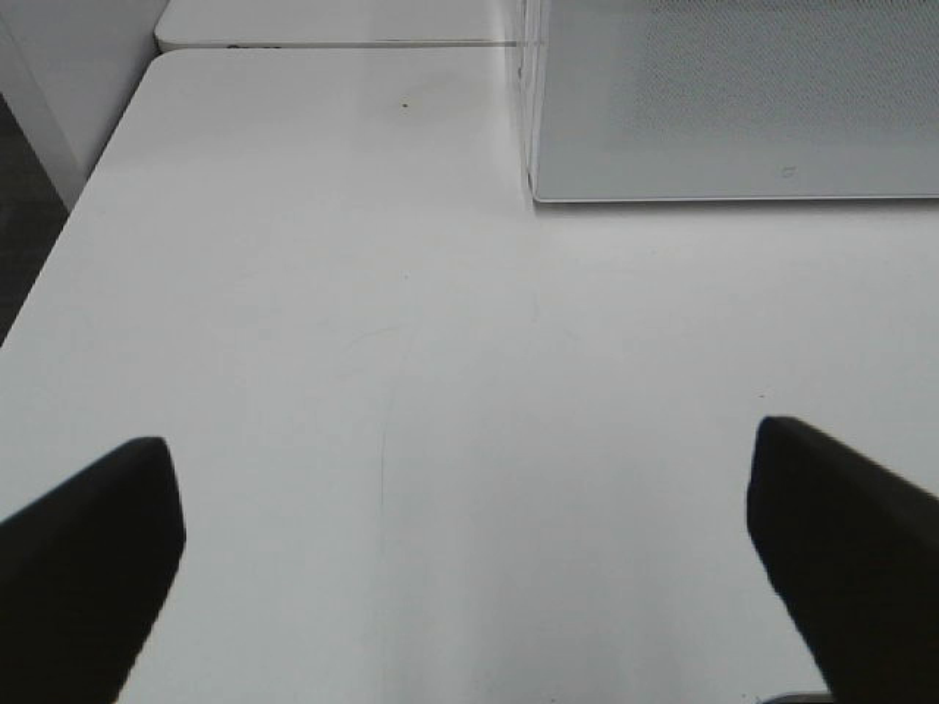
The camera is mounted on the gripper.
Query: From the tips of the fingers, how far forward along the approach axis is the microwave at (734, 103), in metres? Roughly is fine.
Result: Approx. 0.38 metres.
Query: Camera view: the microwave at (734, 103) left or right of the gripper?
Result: Right, as far as I can tell.
